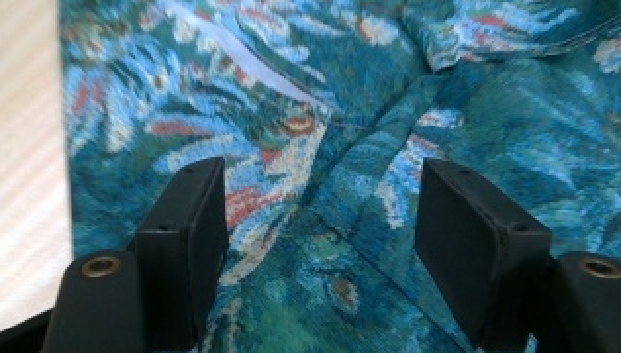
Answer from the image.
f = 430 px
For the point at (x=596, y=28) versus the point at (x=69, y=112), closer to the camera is the point at (x=69, y=112).
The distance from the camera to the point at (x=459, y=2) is 19.8 cm.
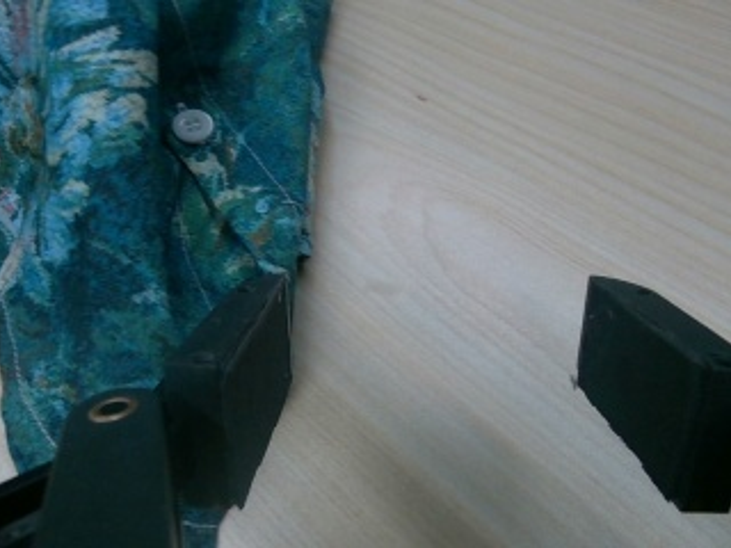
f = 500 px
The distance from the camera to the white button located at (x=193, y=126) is 16.2 cm.
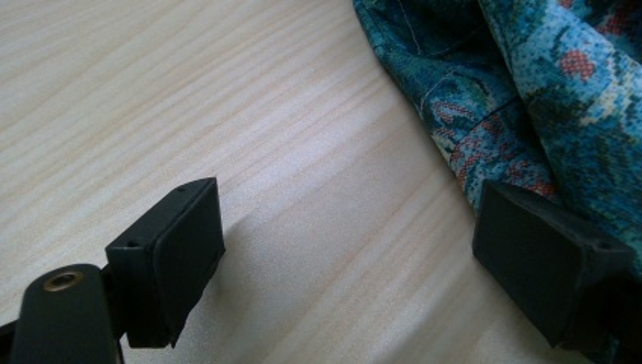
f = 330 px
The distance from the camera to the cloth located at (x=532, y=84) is 7.6 cm.
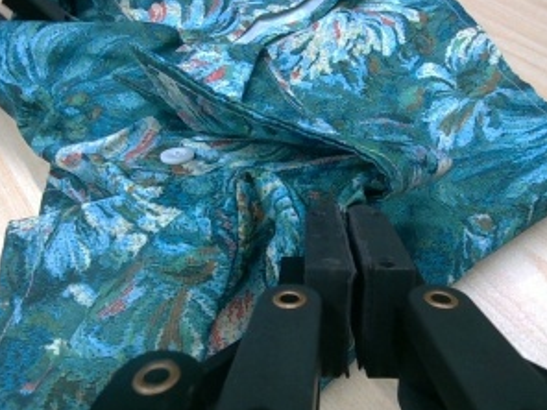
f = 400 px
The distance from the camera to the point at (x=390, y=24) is 21.8 cm.
